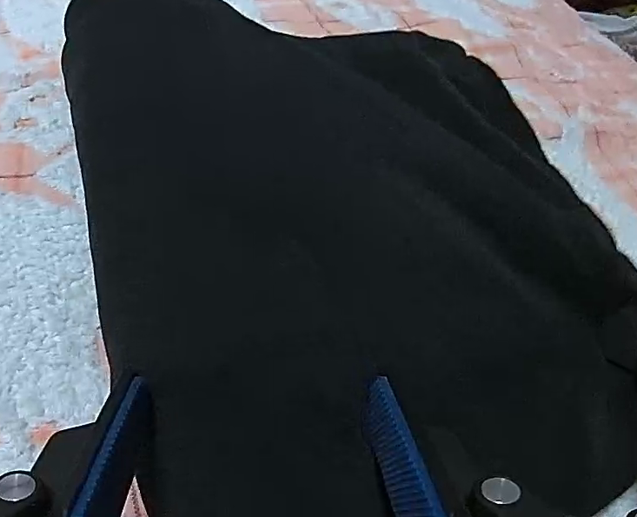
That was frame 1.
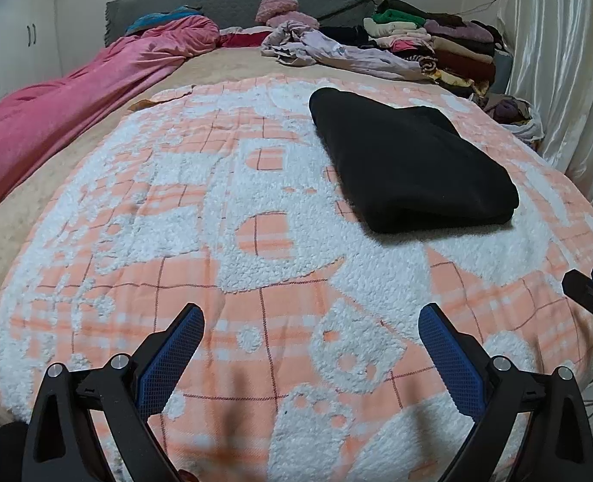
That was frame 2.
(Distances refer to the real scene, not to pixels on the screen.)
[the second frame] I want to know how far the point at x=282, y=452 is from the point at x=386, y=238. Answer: 18.1 centimeters
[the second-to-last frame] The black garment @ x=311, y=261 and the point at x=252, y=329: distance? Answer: 2.9 centimeters
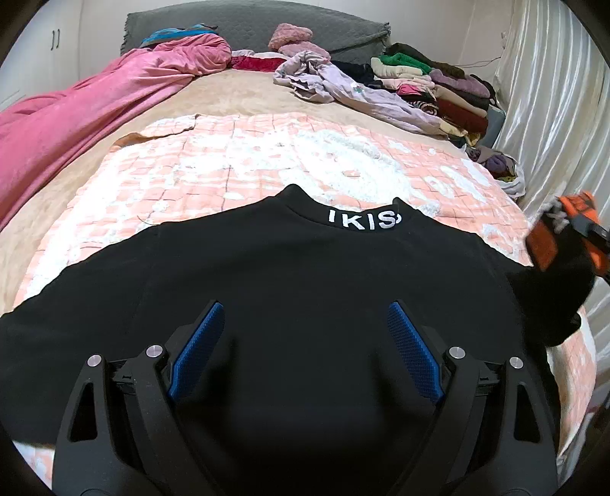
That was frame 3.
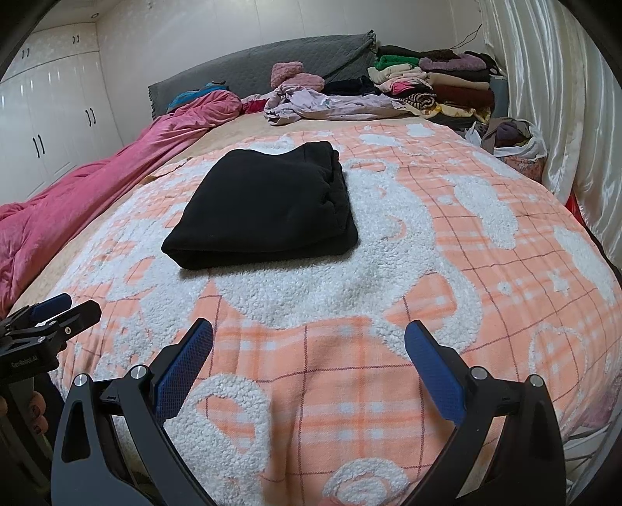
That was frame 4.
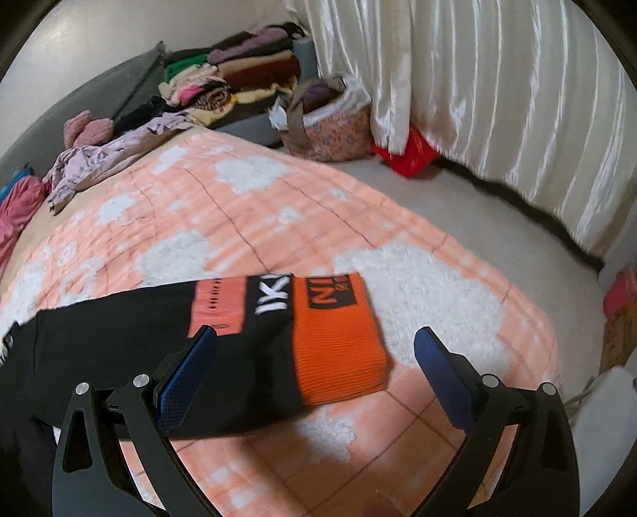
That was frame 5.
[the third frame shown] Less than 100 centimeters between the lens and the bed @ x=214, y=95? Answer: yes
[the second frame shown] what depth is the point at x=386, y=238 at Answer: 21.8 centimeters
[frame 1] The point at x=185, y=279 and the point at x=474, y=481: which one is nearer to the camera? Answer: the point at x=474, y=481
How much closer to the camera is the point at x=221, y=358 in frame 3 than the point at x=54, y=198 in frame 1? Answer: 7.7 centimeters
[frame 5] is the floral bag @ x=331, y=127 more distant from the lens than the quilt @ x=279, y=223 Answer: yes
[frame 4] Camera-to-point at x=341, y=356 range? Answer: 15.6 centimeters
